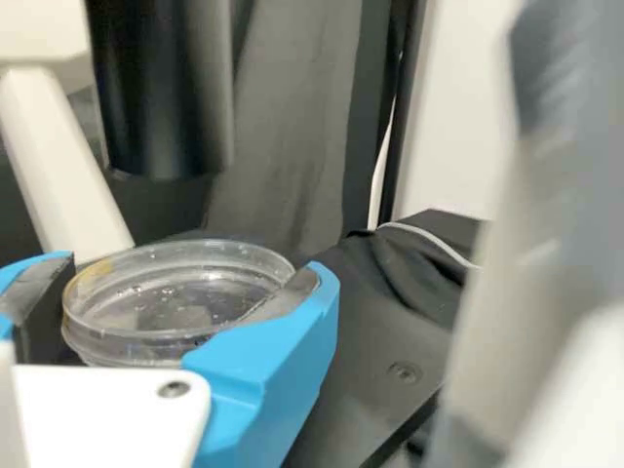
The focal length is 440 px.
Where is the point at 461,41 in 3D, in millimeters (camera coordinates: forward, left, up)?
(753, -255, 327)

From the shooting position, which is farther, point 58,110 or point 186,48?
point 58,110

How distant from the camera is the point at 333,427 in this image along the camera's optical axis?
0.513ft

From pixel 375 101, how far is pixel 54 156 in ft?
2.080

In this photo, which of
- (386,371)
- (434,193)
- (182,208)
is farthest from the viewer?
(434,193)

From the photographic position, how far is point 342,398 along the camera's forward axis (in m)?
0.168

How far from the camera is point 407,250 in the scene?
2.248 feet

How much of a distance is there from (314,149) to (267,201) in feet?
0.395

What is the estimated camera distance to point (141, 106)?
0.410 feet

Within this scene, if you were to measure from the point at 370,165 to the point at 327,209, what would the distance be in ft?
0.413

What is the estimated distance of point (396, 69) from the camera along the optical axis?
79.3cm

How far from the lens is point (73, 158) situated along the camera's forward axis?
0.254 m

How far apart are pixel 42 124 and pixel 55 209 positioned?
2.09 inches

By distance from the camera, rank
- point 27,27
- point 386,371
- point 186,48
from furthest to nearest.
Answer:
point 27,27
point 386,371
point 186,48

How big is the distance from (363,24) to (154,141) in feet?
2.203

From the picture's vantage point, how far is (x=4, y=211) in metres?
0.481

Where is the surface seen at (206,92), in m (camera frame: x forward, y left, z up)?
(0.129, 0.031, 0.041)

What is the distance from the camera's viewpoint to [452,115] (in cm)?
80.6

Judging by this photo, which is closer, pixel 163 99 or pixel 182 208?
pixel 163 99

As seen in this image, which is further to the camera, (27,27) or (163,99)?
(27,27)

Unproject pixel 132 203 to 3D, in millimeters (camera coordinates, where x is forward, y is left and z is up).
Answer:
(589, 240, 40)

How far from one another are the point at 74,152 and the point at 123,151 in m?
0.149

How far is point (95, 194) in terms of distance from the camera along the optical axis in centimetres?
25.3
